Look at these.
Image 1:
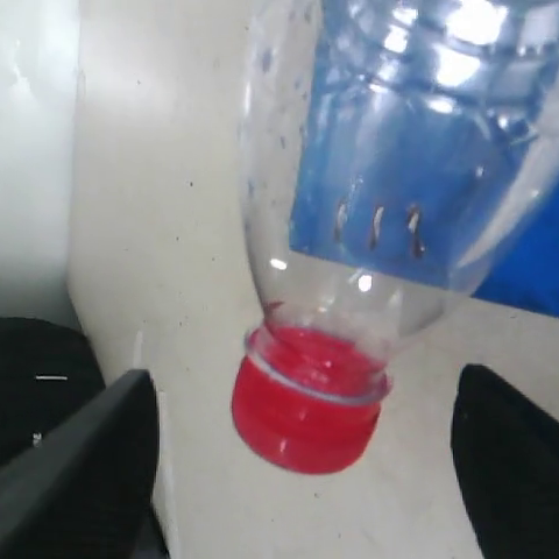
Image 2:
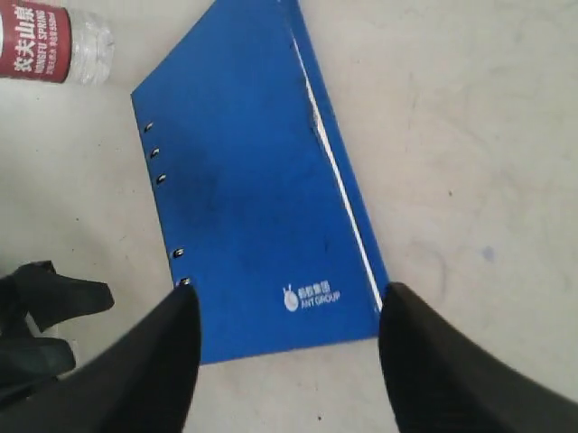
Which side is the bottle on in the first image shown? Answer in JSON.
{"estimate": "right"}
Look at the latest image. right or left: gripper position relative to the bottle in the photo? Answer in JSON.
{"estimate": "right"}
